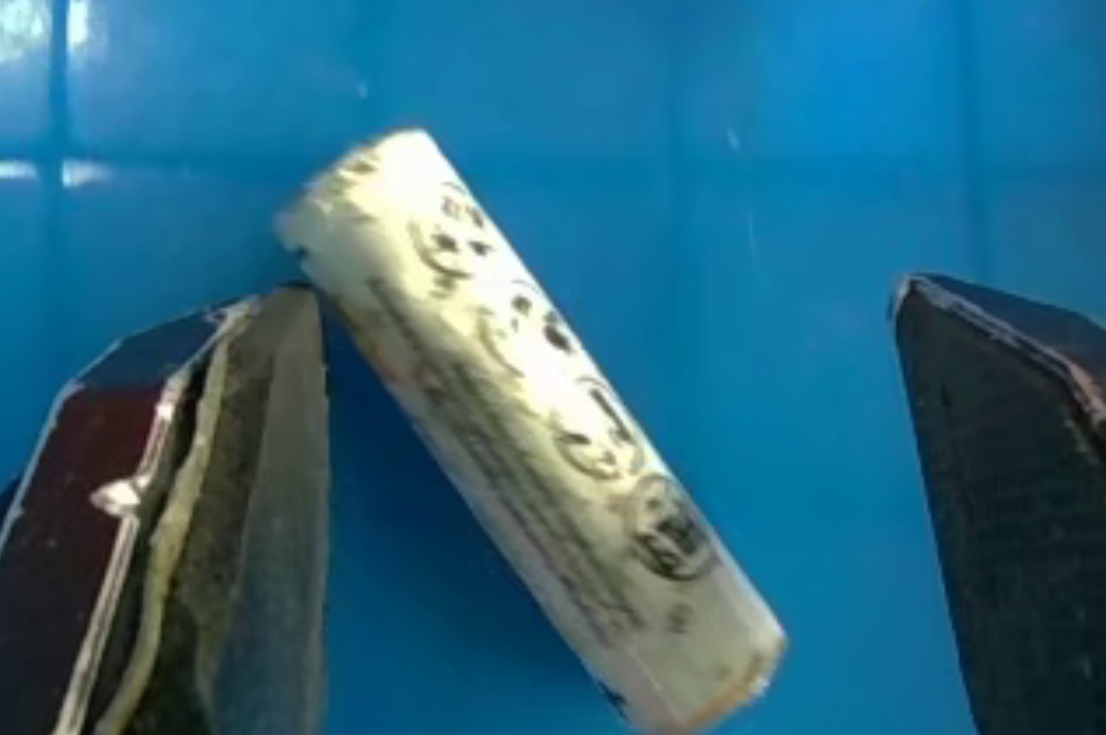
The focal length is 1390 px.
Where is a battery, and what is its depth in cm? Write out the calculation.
Position in the image: (463, 337)
Edges: (338, 161), (729, 712)
Span in the image = √((729 − 338)² + (712 − 161)²) = 676 px
Real span ≈ 4.8 cm
Depth = focal length × real span / span in the image = 1390 × 4.8 / 676 = 9.9 cm
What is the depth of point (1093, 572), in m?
0.07
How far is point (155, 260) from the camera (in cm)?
11.2
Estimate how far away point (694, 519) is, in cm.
10.1
